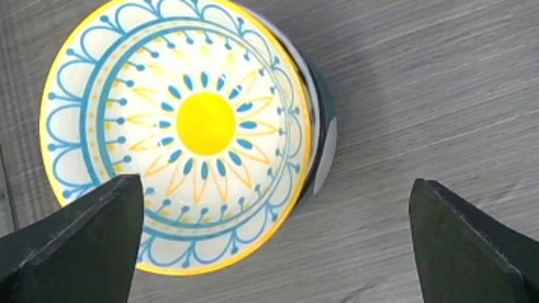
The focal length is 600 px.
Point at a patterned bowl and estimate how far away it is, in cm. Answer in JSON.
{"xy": [176, 90], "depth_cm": 29.0}
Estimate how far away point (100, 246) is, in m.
0.117
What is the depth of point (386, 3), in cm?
34.5
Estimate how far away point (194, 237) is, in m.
0.263
